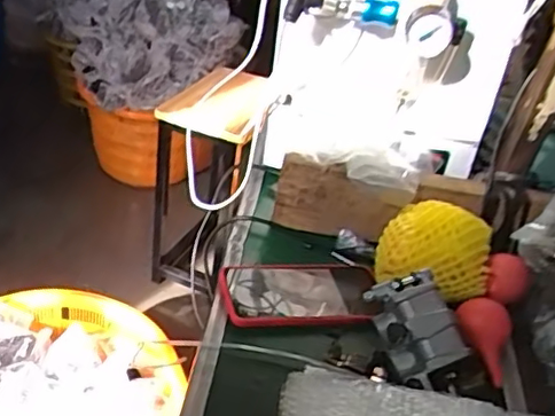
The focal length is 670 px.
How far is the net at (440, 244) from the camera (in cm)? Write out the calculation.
Edges: (375, 251), (489, 250)
Physical size ≈ 11.1 cm
Size in pixels = √((489 - 375)² + (251 - 250)²) = 114 px
Depth = focal length × physical size / size in pixels = 670 × 11.1 / 114 = 65.2 cm
